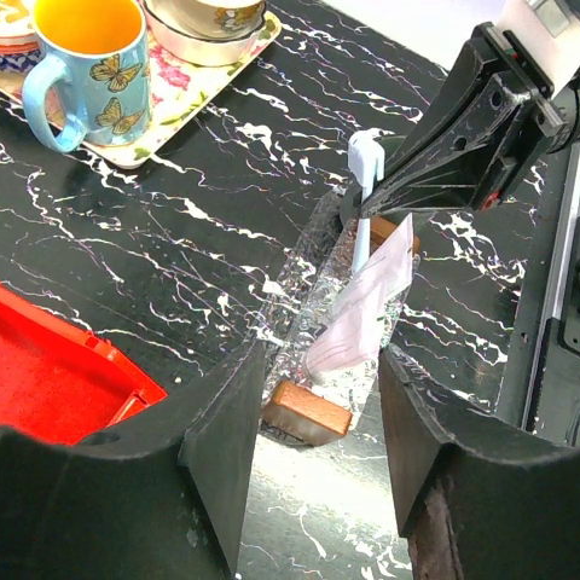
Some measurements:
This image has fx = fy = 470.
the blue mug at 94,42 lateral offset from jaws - Left: 8.2 in
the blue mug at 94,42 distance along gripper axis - 14.2 in
